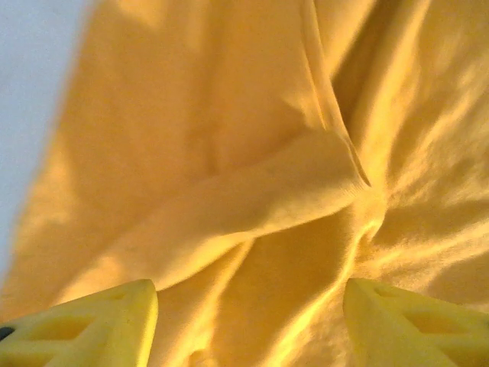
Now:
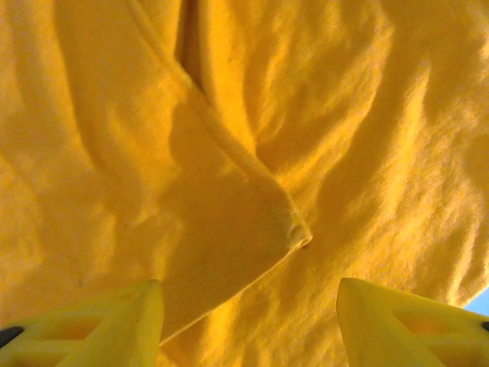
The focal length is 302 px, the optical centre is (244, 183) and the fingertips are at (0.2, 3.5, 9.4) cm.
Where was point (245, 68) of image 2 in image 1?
[406, 117]
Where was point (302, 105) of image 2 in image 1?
[457, 180]
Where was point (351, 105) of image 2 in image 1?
out of view
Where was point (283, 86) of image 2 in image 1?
[441, 152]
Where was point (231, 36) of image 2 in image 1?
[405, 78]
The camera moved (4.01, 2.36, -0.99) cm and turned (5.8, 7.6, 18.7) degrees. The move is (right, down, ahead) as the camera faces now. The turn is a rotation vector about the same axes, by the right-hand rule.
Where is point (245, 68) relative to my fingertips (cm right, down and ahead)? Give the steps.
Same point in image 1: (406, 117)
Lens distortion: small
Without the rotation = (406, 117) rotated by (-5.8, -7.6, -18.7) degrees = (333, 112)
Disparity in x = 333 − 245 = 88 px
Pixels from centre = 333 − 244 = 89 px
Depth = (focal length × move right − pixels from centre × move ahead) ÷ disparity = (302 × 4.01 − 89 × (-0.99)) ÷ 88 = (1211.02 − (-88.11)) ÷ 88 = 1299.13 ÷ 88 = 14.8 cm
Right of the camera = (x − centre x) × depth ÷ focal length = (245 − 244) × 14.8 ÷ 302 = 0.0 cm
Down from the camera = (y − centre y) × depth ÷ focal length = (68 − 183) × 14.8 ÷ 302 = -5.6 cm
Offset = (right, down, depth) − fingertips = (0.0, -5.6, 14.8) − (0.2, 3.5, 9.4) = (-0.2, -9.1, 5.4) cm
If I closed now, would that point be between the fingertips? no
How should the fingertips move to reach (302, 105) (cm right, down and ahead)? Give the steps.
Same point in image 1: (457, 180)
Lens distortion: small
Without the rotation = (457, 180) rotated by (-5.8, -7.6, -18.7) degrees = (395, 153)
Disparity in x = 395 − 302 = 93 px
Pixels from centre = 395 − 244 = 151 px
Depth = (focal length × move right − pixels from centre × move ahead) ÷ disparity = (302 × 4.01 − 151 × (-0.99)) ÷ 93 = (1211.02 − (-149.49)) ÷ 93 = 1360.51 ÷ 93 = 14.6 cm
Right of the camera = (x − centre x) × depth ÷ focal length = (302 − 244) × 14.6 ÷ 302 = 2.8 cm
Down from the camera = (y − centre y) × depth ÷ focal length = (105 − 183) × 14.6 ÷ 302 = -3.8 cm
Offset = (right, down, depth) − fingertips = (2.8, -3.8, 14.6) − (0.2, 3.5, 9.4) = (2.6, -7.3, 5.2) cm
If I closed now, would that point be between the fingertips? no
